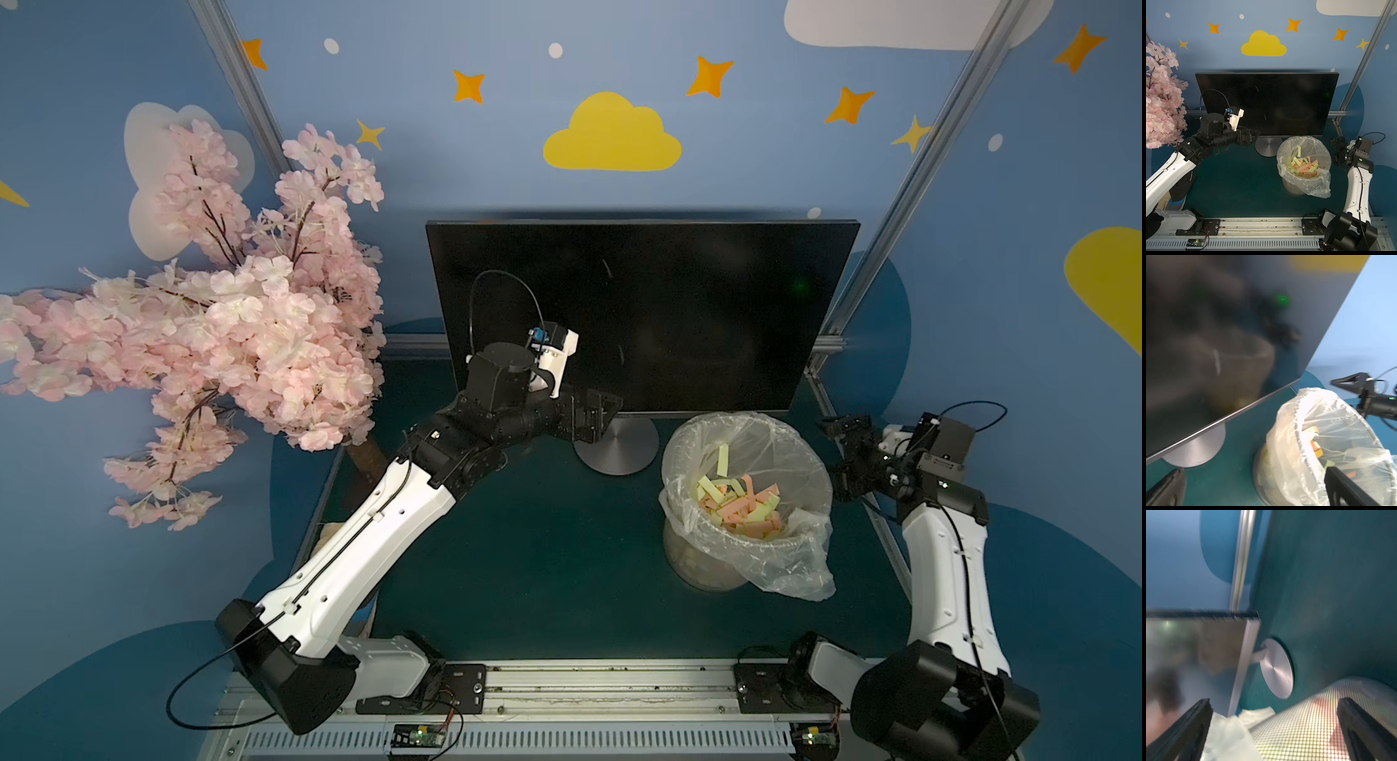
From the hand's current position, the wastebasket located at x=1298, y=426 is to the right.
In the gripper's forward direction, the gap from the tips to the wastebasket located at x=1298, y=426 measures 5 inches.
